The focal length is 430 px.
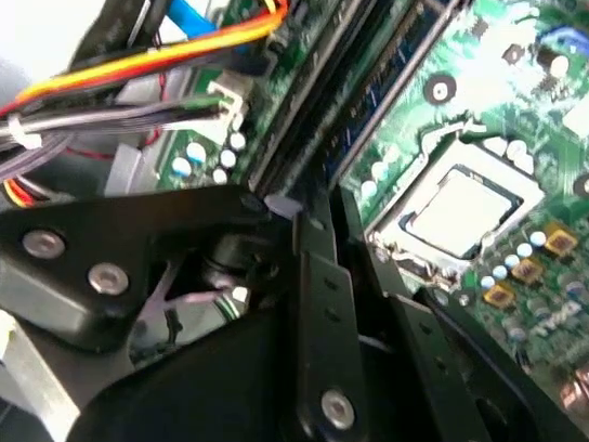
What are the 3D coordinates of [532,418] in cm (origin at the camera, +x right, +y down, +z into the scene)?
(5.0, 4.2, 8.9)

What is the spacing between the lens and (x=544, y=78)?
0.152m

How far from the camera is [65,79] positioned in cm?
11.4

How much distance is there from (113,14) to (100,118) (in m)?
0.030

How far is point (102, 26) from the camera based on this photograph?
0.104m

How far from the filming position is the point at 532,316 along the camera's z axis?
0.214 metres

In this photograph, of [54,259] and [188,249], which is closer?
[54,259]

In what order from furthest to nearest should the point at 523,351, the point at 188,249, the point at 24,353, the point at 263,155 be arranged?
1. the point at 523,351
2. the point at 263,155
3. the point at 188,249
4. the point at 24,353

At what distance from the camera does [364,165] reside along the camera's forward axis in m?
0.176

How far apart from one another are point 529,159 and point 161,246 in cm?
14.5

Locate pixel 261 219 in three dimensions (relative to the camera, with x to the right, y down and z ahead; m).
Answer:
(-0.009, 0.000, 0.113)

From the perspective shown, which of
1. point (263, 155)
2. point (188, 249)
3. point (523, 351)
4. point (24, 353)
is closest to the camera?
point (24, 353)

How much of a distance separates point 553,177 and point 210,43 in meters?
0.142

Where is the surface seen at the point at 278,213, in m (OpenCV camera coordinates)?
(-0.004, -0.002, 0.122)

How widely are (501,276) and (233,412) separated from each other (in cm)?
16.5

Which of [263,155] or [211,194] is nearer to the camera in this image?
[211,194]

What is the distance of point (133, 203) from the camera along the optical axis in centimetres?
9.4

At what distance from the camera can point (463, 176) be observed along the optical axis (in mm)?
170

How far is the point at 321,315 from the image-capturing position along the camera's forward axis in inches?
3.27

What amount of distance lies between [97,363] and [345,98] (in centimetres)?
12.4

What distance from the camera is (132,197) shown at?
9.5cm

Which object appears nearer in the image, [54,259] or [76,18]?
[54,259]

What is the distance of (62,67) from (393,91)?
0.457 feet
